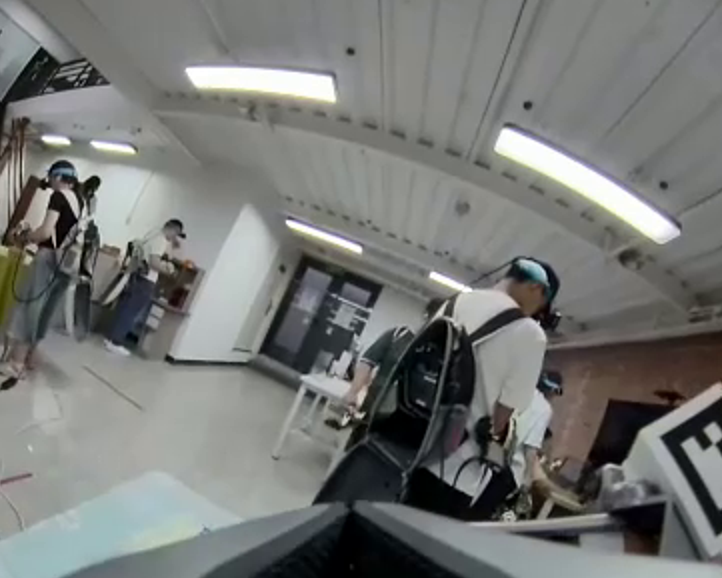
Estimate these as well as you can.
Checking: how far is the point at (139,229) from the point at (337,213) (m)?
Around 2.971 m, point to point.
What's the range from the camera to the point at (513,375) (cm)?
Roughly 90.4 cm from the viewpoint.
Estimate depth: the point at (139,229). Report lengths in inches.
Roughly 154.8 in.
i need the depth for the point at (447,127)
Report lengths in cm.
Depth: 225.9 cm.
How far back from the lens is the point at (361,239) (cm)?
I'd estimate 454.4 cm.
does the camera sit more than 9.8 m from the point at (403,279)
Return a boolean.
false
